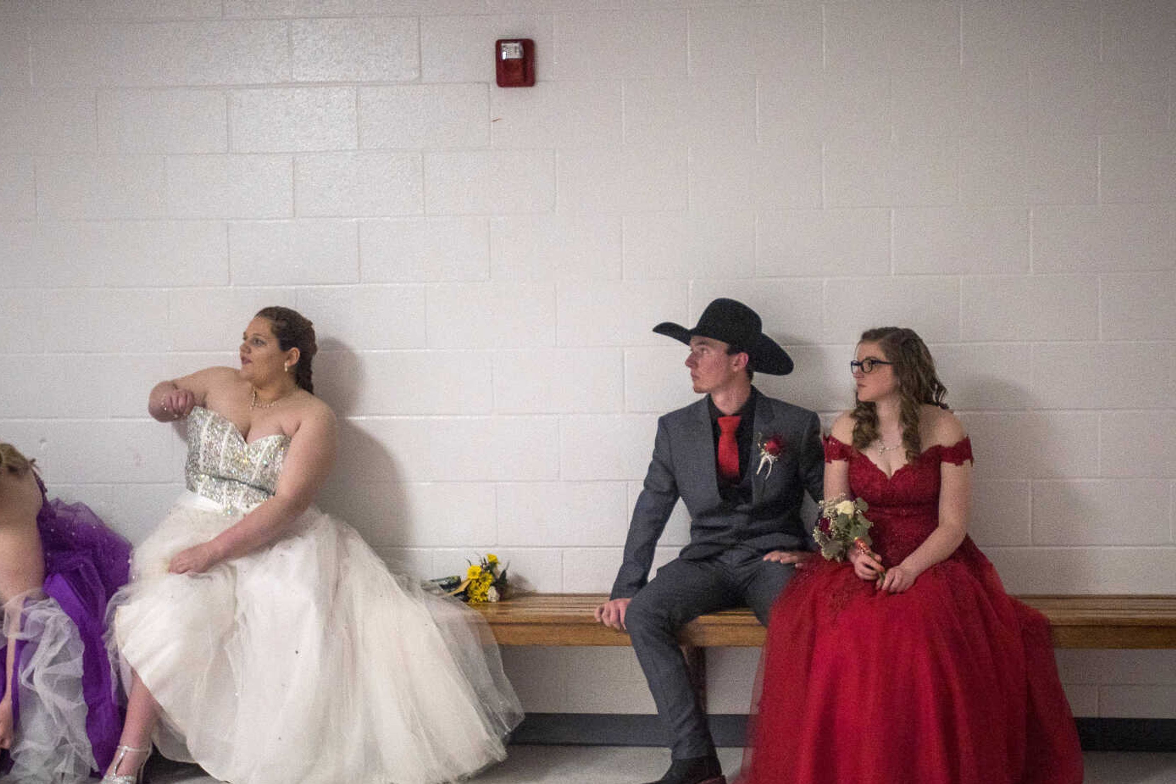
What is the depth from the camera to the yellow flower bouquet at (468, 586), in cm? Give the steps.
Edges: (428, 588), (498, 557)
True size across the line of sight ≈ 24.6 cm
Size in pixels = √((498 - 428)² + (588 - 557)²) = 77 px
Focal length ≈ 1280 px
Depth = focal length · true size / size in pixels = 1280 · 24.6 / 77 = 408.9 cm
